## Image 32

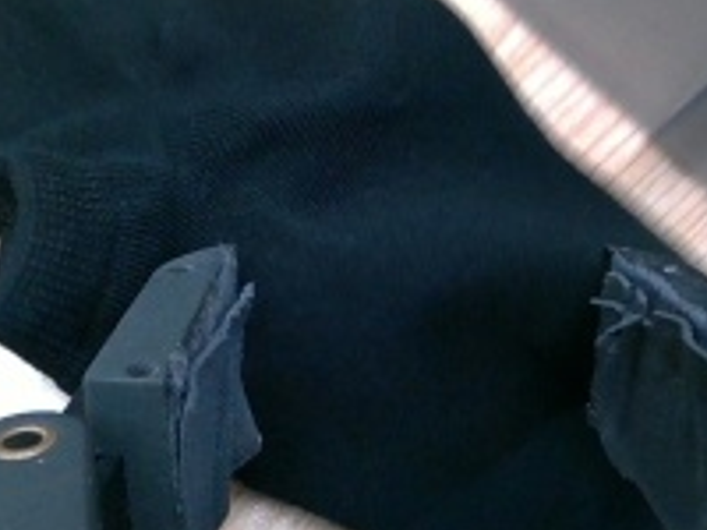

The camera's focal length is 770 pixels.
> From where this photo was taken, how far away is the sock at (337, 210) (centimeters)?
That's 10.3 centimeters.
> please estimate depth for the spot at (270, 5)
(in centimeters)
Roughly 11.4 centimeters.
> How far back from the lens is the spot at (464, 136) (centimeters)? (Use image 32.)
Roughly 11.5 centimeters.
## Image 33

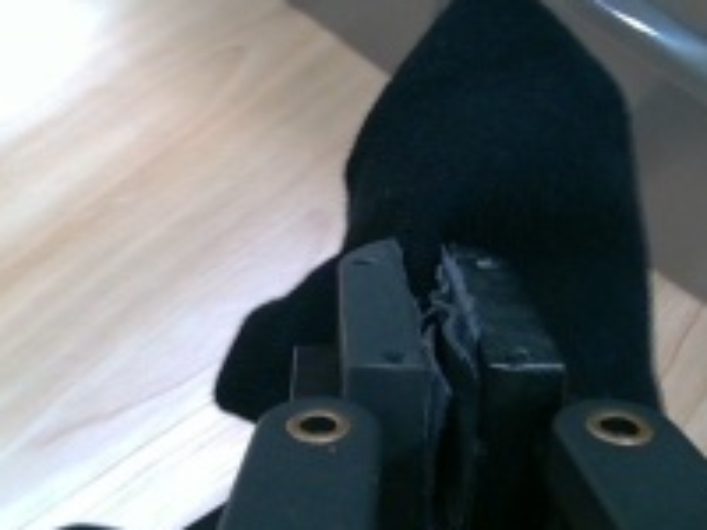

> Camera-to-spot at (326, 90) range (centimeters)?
It's roughly 24.7 centimeters from the lens.
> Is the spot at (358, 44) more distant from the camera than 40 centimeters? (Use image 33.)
No
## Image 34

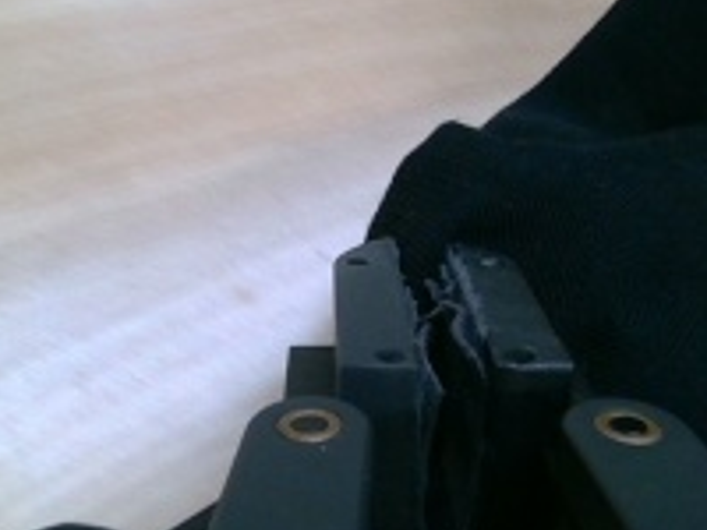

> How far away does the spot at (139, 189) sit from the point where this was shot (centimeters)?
Depth: 17.1 centimeters.
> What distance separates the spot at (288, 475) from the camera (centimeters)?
Roughly 6.6 centimeters from the viewpoint.
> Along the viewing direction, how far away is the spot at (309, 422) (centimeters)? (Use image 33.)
About 7.4 centimeters.
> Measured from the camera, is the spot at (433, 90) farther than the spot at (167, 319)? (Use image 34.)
Yes
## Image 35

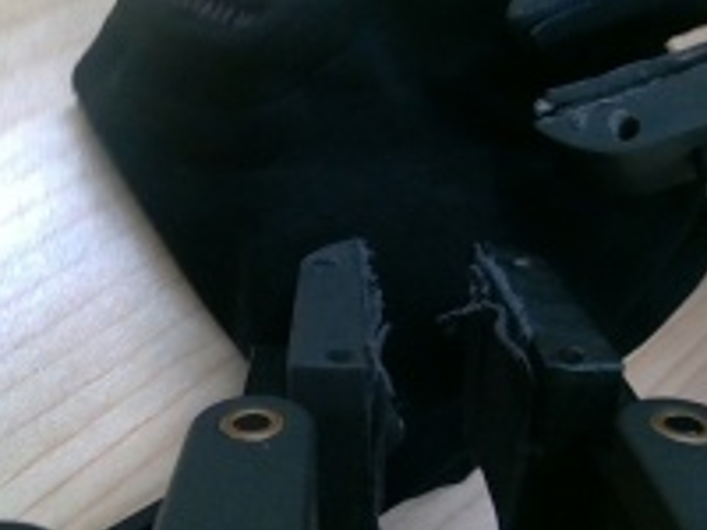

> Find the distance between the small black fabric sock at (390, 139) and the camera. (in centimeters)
That's 10.4 centimeters.
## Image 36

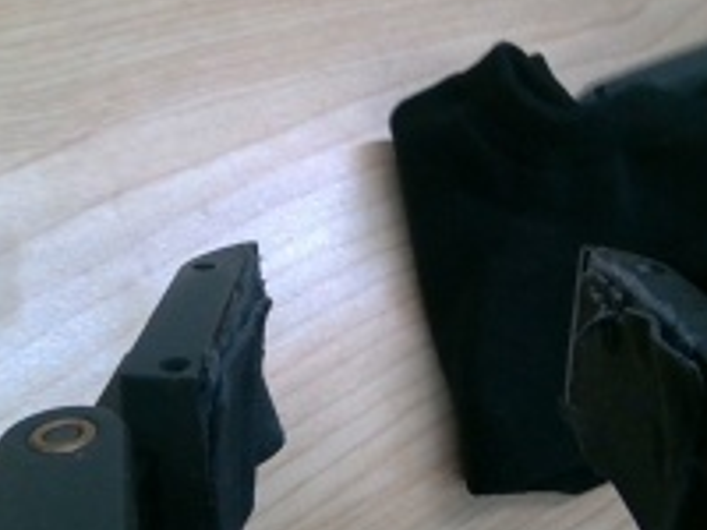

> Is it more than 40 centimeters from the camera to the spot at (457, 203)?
No
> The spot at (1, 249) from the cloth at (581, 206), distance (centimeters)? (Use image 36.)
Around 11.9 centimeters, point to point.
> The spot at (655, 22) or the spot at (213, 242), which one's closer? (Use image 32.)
Looks like the spot at (213, 242).
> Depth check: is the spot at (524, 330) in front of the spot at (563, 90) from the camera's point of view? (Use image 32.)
Yes
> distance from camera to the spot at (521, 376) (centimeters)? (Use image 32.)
The depth is 10.2 centimeters.
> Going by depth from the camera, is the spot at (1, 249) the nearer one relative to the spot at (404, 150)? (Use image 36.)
Yes
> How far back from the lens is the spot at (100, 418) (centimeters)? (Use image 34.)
I'd say 15.1 centimeters.
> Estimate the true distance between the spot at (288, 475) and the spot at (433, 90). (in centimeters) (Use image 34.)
roughly 15.4 centimeters
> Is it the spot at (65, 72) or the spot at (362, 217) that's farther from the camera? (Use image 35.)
The spot at (65, 72) sits farther back.
